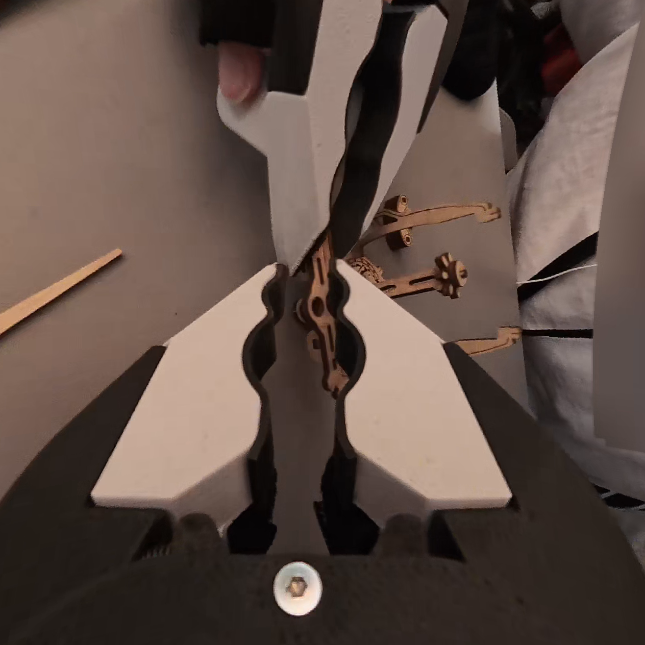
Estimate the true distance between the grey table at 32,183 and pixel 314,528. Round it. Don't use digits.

Eighteen centimetres

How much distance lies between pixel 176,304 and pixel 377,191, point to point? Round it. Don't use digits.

Nine centimetres

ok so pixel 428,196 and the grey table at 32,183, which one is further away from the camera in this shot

Pixel 428,196

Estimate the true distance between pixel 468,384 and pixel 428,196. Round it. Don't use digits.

Twenty-two centimetres

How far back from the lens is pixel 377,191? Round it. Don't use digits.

Fifteen centimetres

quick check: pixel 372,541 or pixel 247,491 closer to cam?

Pixel 247,491

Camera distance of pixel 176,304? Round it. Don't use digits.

Sixteen centimetres

